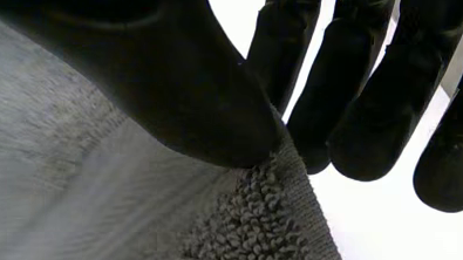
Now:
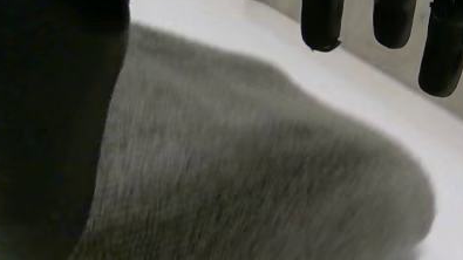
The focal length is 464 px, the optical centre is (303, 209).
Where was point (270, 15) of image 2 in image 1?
out of view
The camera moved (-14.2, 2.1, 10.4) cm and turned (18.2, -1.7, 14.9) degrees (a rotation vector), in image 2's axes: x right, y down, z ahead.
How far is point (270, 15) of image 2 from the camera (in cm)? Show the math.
Match in image 1: out of view, so can't triangulate
Depth ~ 80.8 cm
